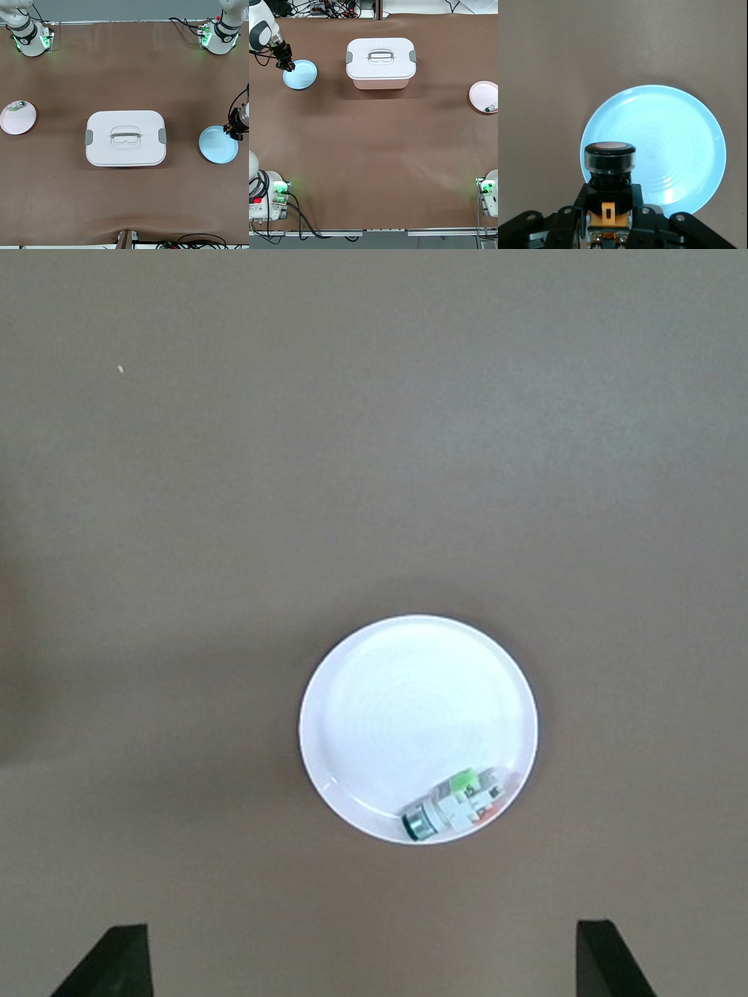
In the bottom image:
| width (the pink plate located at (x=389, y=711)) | 7.3 in |
